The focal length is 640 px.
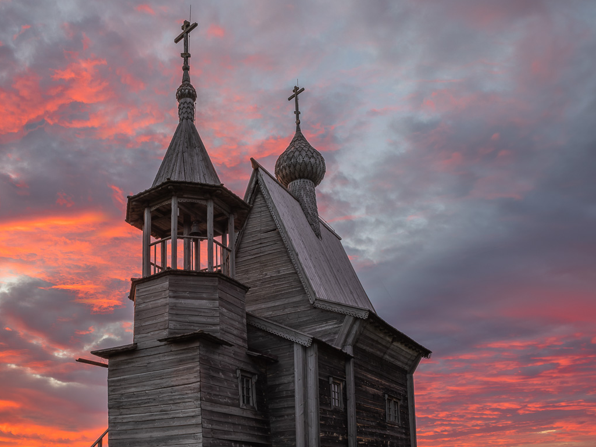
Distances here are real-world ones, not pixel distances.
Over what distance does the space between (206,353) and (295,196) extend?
1647 centimetres

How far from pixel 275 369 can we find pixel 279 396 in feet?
2.91

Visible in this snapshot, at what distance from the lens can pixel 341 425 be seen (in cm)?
2244

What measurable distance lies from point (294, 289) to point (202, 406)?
834 cm

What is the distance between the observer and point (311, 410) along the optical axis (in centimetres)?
2048

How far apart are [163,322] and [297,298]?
7269 mm

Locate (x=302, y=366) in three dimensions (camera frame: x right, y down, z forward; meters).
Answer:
(0.13, 4.71, 20.91)

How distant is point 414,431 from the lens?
29.9 meters

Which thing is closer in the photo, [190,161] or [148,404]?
[148,404]

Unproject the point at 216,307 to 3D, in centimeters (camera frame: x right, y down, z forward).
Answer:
(-249, 257, 1925)

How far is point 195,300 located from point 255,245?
24.2 feet

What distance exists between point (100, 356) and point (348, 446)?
940 centimetres

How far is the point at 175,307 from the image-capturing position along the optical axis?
1887cm

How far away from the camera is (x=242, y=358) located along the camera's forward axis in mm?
19977

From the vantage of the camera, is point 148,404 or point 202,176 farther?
point 202,176

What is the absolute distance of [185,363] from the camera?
17879mm

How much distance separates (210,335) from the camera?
17922 mm

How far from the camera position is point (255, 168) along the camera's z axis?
2744 cm

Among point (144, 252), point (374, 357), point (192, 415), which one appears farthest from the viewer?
point (374, 357)

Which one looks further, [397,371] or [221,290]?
[397,371]

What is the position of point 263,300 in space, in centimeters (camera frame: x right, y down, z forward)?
(-142, 310, 2547)

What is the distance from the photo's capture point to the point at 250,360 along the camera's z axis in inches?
809

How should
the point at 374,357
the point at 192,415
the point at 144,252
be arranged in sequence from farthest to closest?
the point at 374,357
the point at 144,252
the point at 192,415
